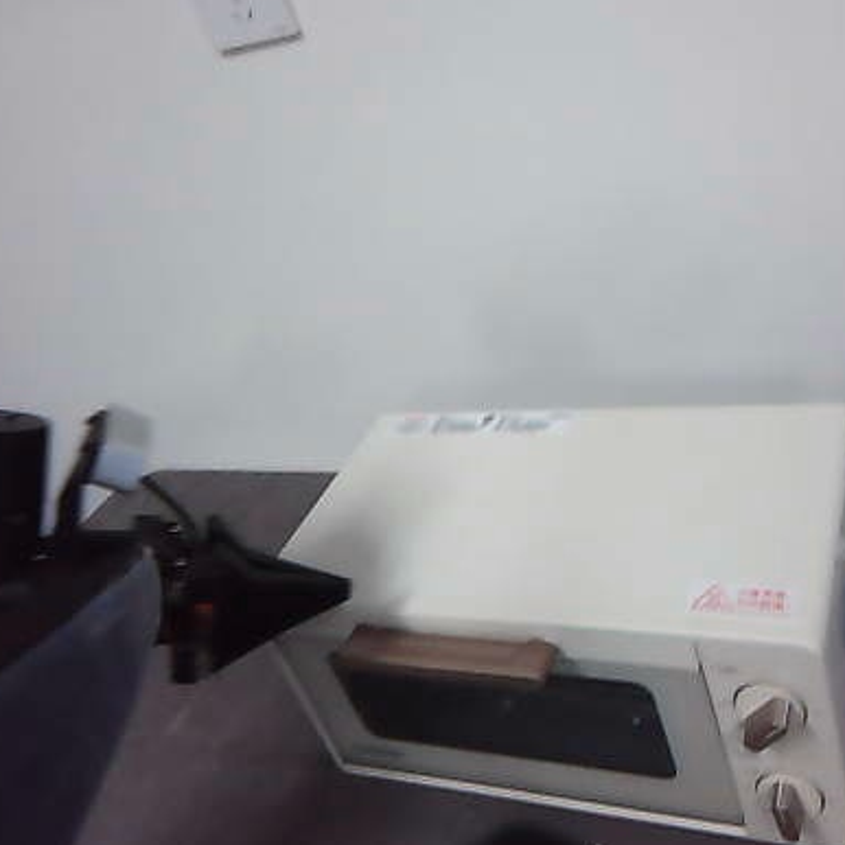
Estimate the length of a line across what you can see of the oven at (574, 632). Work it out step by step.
Actual size: about 26.6 cm
Edges: (574, 410), (574, 808)
Apparent size = 808 - 410 = 398 px
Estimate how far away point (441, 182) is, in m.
0.855
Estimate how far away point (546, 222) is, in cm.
84.0
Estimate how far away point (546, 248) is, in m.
0.854
